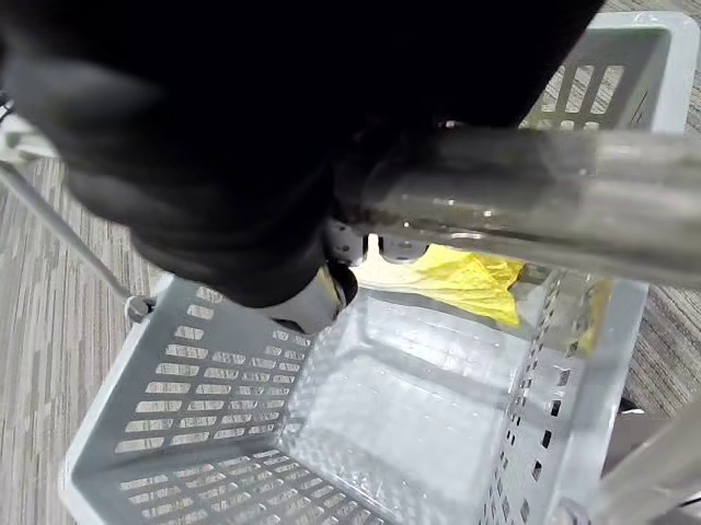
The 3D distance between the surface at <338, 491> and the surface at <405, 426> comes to 0.094 metres.
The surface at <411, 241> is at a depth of 0.080 metres.
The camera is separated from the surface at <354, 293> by 0.116 metres.
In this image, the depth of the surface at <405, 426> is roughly 0.348 metres.
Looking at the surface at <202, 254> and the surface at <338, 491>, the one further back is the surface at <338, 491>.
